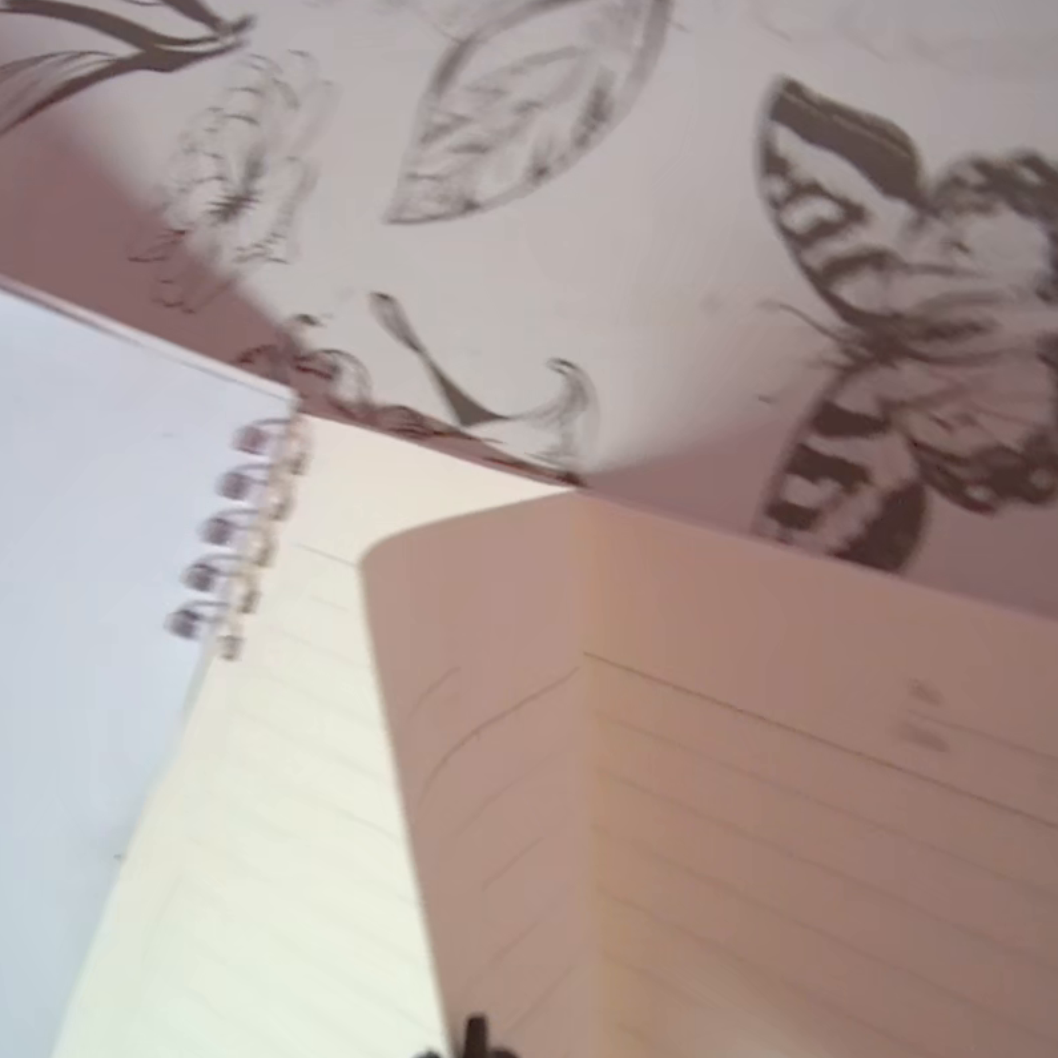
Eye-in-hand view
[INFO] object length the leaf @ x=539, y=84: 6cm.
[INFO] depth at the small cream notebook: 13cm.
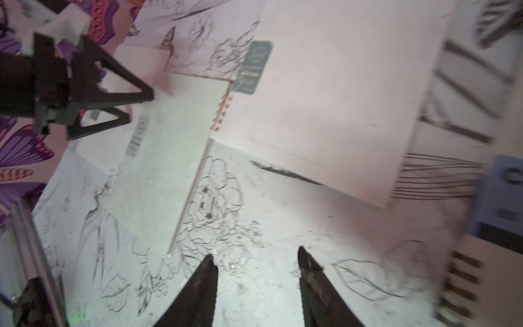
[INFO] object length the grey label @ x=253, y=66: 7cm.
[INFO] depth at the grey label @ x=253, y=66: 22cm.
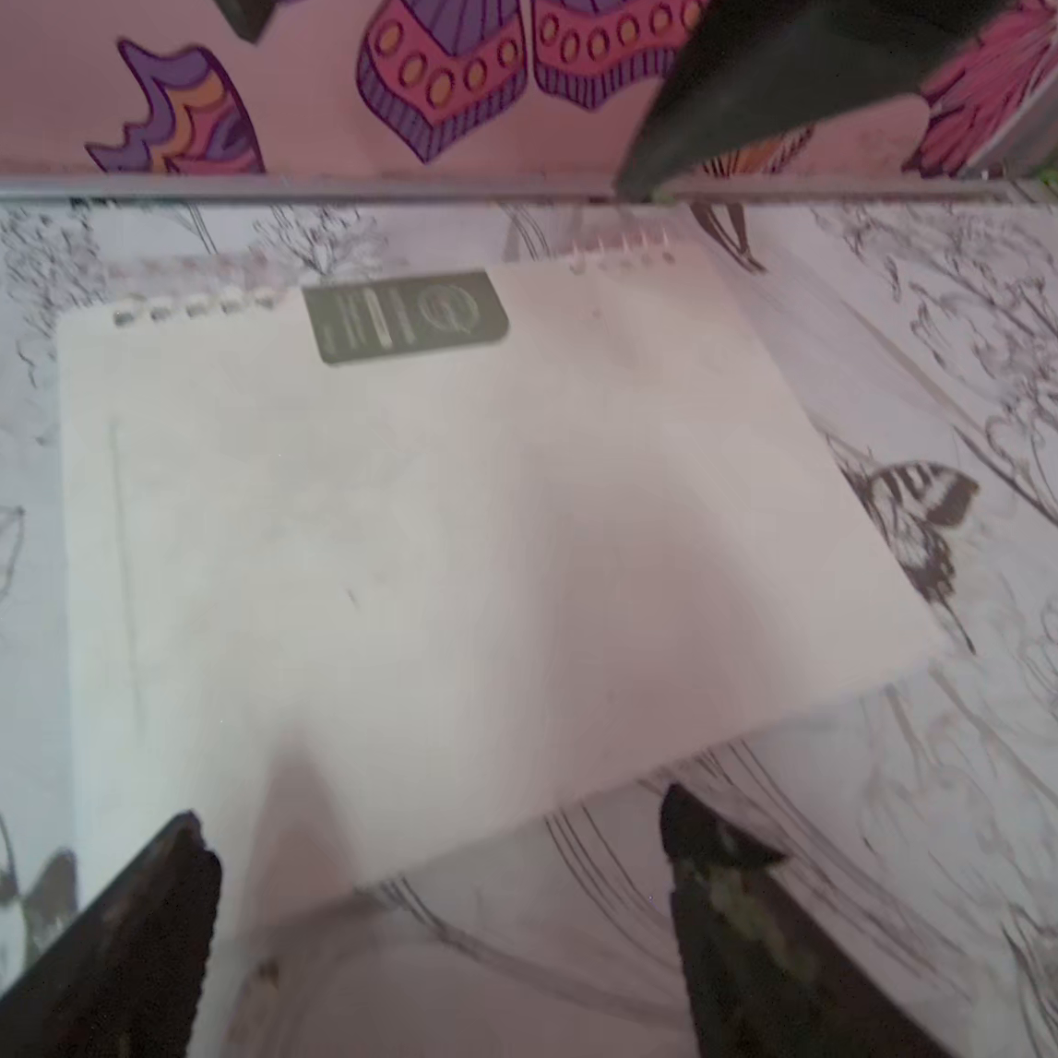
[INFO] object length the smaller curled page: 22cm.
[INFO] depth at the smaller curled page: 16cm.
